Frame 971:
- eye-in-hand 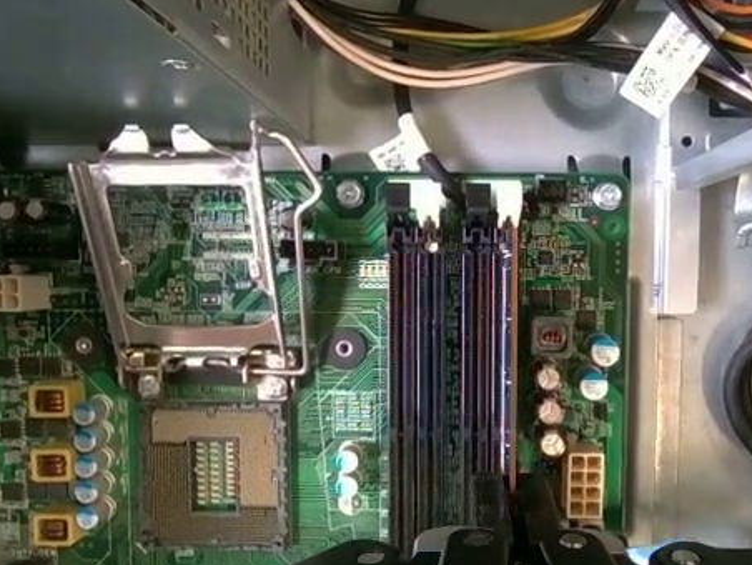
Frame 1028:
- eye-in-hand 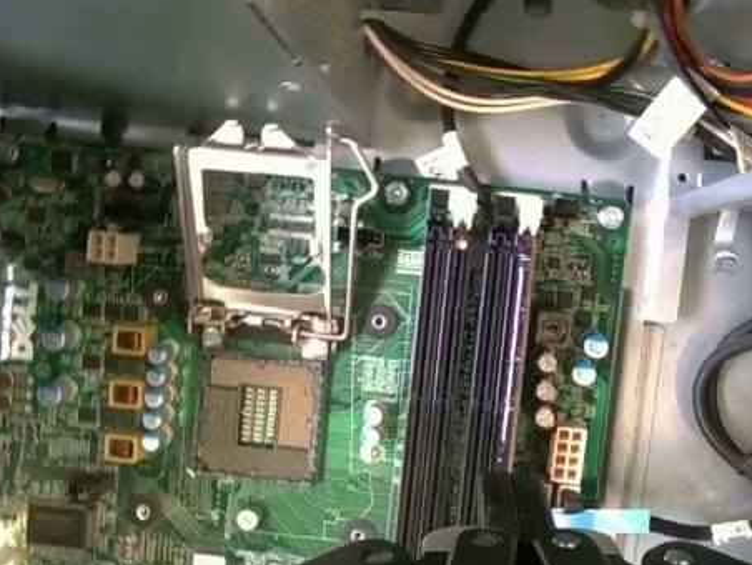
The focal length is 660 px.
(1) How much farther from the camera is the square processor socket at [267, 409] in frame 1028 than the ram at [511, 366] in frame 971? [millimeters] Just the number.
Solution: 51
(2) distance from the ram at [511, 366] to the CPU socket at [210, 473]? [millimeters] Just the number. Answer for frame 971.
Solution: 93
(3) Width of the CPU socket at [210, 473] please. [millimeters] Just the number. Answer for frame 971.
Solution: 40
